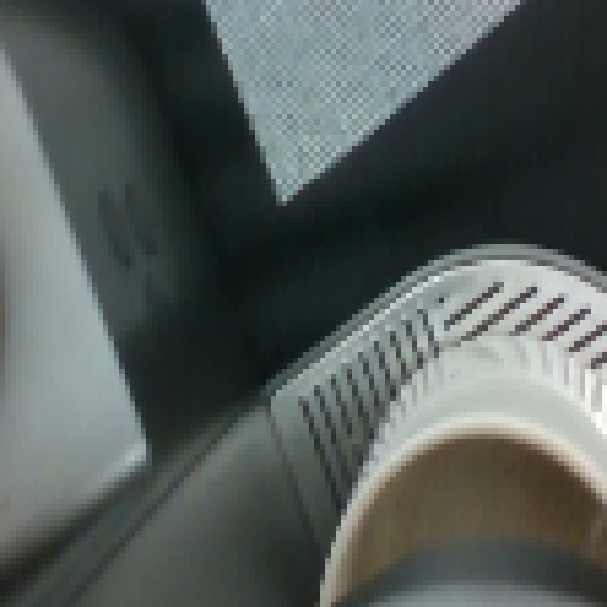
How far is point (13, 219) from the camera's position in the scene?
0.34 meters

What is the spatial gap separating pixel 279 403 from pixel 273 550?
5.0 cm

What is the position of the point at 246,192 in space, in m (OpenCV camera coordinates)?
(-0.020, -0.026, 0.464)

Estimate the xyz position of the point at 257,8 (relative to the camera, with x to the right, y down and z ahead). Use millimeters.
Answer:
(-16, -69, 461)

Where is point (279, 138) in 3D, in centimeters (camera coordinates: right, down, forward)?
(-0.9, -3.8, 46.2)

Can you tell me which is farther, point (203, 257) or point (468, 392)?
point (203, 257)

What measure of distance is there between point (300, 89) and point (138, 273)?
4.15 inches

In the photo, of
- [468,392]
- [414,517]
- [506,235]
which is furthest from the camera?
[506,235]

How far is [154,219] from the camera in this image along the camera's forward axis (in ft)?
1.33

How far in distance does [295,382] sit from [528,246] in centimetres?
8.3

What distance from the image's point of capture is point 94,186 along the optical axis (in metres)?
0.36

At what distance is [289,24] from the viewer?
460mm

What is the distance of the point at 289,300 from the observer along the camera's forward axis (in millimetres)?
463

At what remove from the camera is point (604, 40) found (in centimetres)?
44.0

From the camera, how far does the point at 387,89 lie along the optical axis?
0.46 meters

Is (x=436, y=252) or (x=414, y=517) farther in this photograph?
(x=436, y=252)

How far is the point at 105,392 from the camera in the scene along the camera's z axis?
0.34 meters

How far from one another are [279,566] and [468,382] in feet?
0.23

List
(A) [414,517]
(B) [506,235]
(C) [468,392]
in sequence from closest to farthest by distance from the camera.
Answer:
(C) [468,392], (A) [414,517], (B) [506,235]

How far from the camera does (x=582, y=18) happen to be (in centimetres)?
44.1

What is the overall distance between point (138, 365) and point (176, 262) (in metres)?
0.06

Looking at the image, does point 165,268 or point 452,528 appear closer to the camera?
point 165,268

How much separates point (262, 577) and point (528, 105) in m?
0.14
